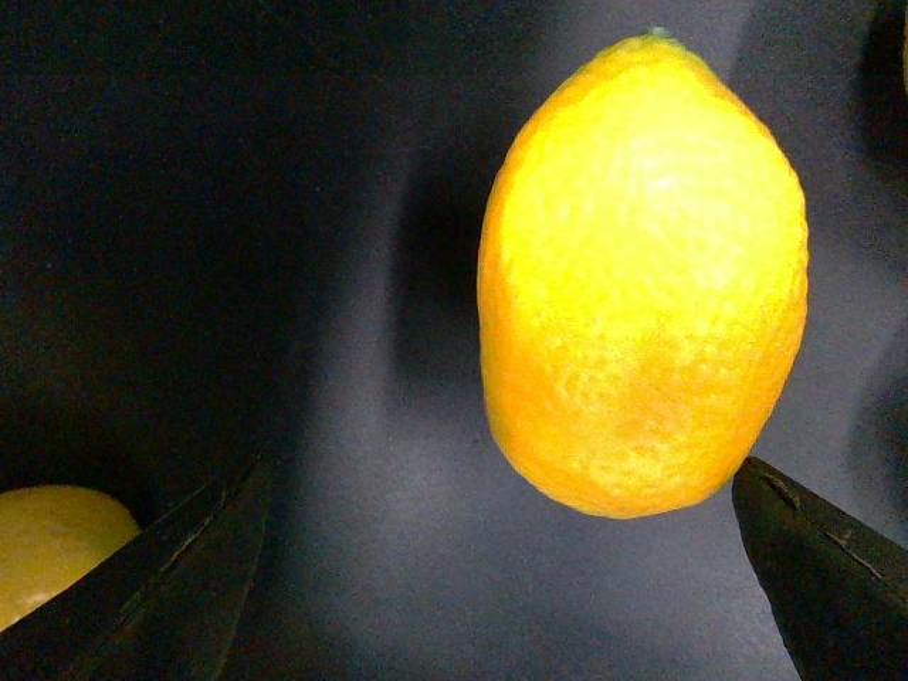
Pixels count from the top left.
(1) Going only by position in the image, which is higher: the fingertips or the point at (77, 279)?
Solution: the point at (77, 279)
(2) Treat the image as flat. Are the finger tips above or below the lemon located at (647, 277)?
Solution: below
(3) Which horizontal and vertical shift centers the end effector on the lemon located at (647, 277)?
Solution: right: 2.0 centimeters and up: 3.8 centimeters
